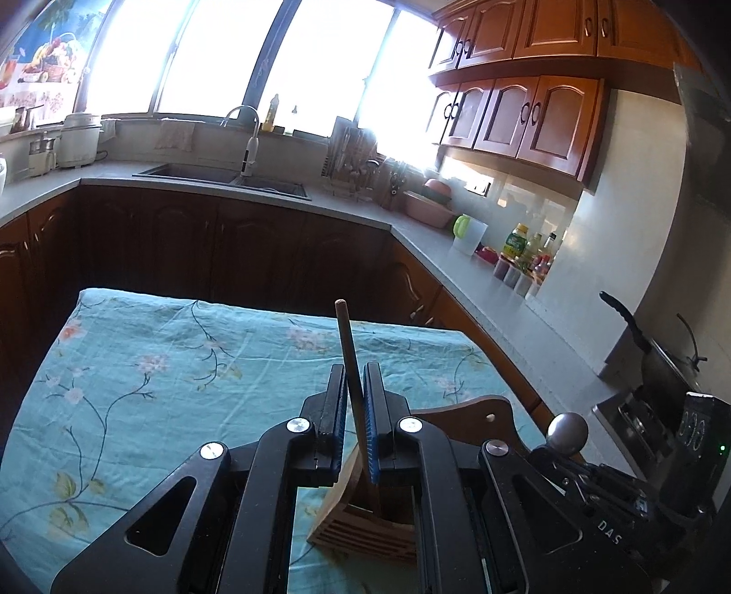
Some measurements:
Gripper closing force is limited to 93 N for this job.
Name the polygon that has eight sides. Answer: Octagon
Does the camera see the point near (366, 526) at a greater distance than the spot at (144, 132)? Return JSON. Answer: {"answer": false}
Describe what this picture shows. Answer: A robotic gripper holds a thin wooden stick upright over a wooden container in a kitchen with a sink, counters and windows.
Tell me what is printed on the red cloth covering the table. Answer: The cloth is light blue, with flowers and branches.
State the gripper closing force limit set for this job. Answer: 93 N
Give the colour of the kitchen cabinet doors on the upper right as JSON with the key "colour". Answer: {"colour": "reddish brown"}
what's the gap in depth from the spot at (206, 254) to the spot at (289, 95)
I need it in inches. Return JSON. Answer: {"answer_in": 12.0}
